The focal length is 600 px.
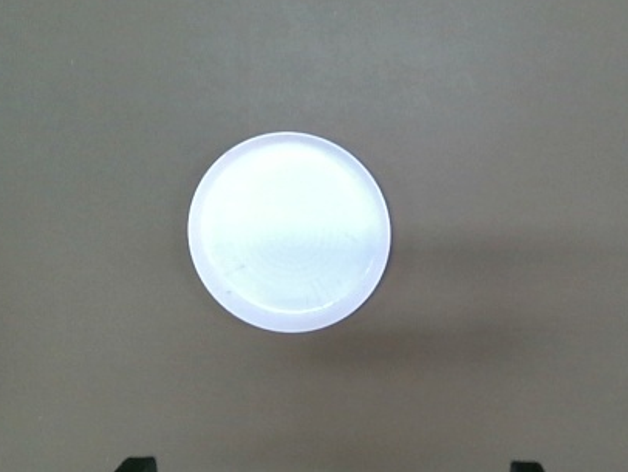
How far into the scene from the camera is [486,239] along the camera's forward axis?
1.778 ft

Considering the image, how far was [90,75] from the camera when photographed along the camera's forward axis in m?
0.564

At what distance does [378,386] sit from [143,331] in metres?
0.233

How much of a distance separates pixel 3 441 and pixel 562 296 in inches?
22.51

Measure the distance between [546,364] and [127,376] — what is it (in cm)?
40.8

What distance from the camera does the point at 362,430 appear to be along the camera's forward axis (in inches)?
22.87

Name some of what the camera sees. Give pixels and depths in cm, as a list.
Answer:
- white plate (290, 232): 55.7 cm

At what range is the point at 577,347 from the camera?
21.43 inches

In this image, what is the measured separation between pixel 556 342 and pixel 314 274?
23.8 centimetres

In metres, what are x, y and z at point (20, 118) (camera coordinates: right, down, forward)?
(-0.265, -0.107, 0.578)

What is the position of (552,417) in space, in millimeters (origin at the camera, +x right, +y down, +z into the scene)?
(233, 177, 556)

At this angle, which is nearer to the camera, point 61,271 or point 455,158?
point 455,158

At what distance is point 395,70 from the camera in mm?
532

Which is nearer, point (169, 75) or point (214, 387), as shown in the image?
point (169, 75)

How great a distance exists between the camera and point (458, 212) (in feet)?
1.779

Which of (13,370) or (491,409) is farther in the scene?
(13,370)

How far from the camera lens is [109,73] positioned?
56.2cm

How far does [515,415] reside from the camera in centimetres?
56.0
